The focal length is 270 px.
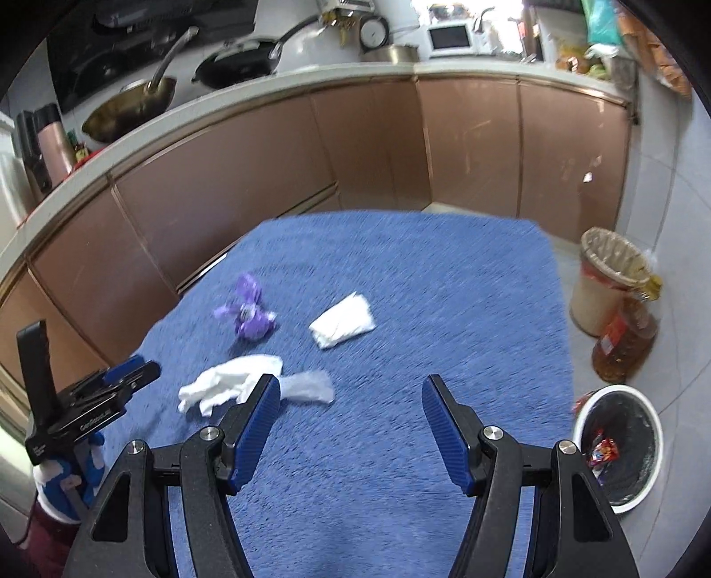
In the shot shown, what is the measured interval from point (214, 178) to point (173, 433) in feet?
1.773

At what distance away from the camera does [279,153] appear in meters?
0.619

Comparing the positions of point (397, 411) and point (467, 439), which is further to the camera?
point (397, 411)

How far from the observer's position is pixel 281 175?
0.655 metres

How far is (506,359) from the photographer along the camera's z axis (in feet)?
0.748

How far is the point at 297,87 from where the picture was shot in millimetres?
550

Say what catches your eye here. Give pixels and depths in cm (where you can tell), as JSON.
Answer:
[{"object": "white bin", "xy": [620, 444]}, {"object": "scraps", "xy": [342, 321], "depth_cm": 29.8}]

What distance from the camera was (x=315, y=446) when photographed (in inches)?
8.46

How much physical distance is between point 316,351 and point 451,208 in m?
1.202

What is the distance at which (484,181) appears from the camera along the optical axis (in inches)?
39.29

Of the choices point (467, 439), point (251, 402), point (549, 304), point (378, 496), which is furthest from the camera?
point (549, 304)

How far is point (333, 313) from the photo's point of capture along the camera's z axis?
0.310 m

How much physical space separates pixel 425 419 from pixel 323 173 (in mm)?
753

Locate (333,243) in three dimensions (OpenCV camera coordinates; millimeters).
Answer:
(-28, -108, 439)

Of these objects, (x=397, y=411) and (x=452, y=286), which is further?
(x=452, y=286)

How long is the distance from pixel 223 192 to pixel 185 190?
3.94 inches

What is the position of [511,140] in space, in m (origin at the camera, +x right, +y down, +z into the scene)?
(0.627, -0.664, 0.782)

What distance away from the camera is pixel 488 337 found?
0.251 metres
